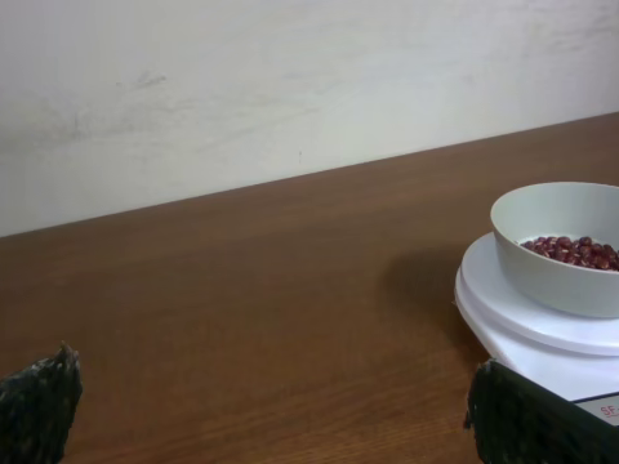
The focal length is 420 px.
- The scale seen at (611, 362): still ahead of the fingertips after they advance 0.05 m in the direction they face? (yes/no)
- yes
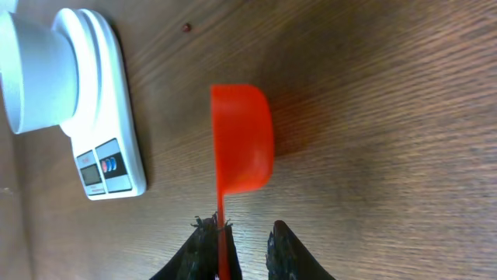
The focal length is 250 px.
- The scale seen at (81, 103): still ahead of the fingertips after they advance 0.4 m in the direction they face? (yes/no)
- no
